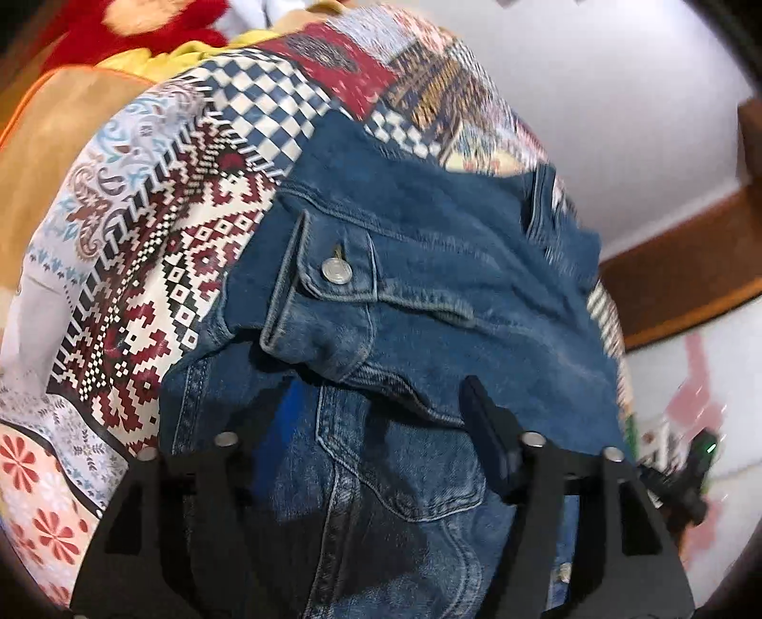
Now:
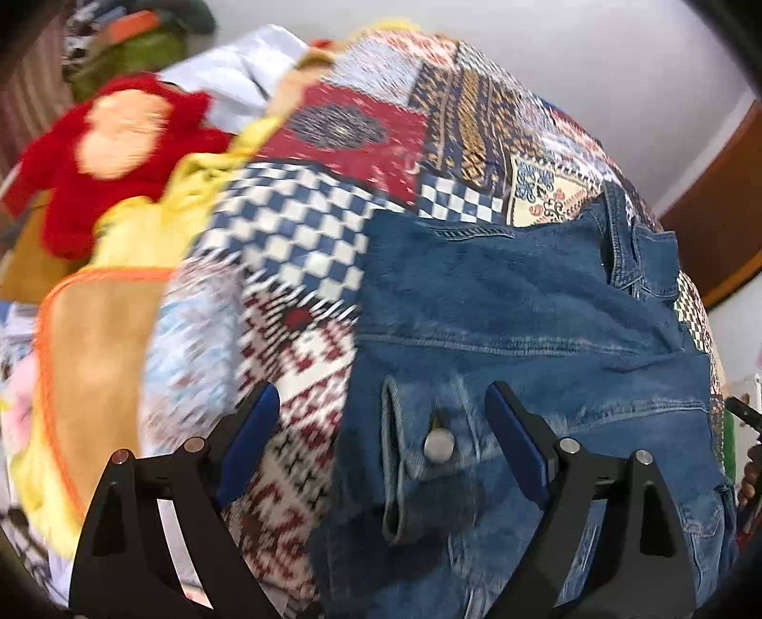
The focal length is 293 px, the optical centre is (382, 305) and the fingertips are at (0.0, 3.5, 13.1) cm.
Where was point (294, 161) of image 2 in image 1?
[279, 55]
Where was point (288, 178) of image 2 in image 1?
[270, 62]
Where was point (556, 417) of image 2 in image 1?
[464, 303]
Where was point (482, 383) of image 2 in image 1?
[387, 244]
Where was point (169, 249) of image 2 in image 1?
[157, 74]
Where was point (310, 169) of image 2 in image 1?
[290, 63]
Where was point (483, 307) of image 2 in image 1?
[399, 204]
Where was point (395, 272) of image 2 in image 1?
[330, 152]
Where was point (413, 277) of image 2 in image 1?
[343, 164]
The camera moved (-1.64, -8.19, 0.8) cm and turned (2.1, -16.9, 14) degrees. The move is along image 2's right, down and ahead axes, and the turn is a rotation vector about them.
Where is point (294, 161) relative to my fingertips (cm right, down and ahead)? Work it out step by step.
Same point in image 1: (279, 55)
Lens distortion: too large to triangulate
Depth ≈ 20.6 cm
Right of the camera ≈ -7.0 cm
Down from the camera ≈ -11.5 cm
From the fingertips = (right, down, depth) - fingertips = (-7.0, -11.5, 20.6) - (0.0, 3.5, 13.1) = (-7.0, -15.0, 7.5) cm
Would closing now pinch that exact spot? no
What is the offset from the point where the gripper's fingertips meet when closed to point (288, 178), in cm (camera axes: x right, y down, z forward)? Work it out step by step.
Same point in image 1: (270, 62)
Lens distortion: too large to triangulate
Depth ≈ 19.5 cm
Right of the camera ≈ -7.0 cm
Down from the camera ≈ -9.4 cm
From the fingertips = (right, down, depth) - fingertips = (-7.0, -9.4, 19.5) - (0.0, 3.5, 13.1) = (-7.0, -12.9, 6.4) cm
Would closing now pinch that exact spot? no
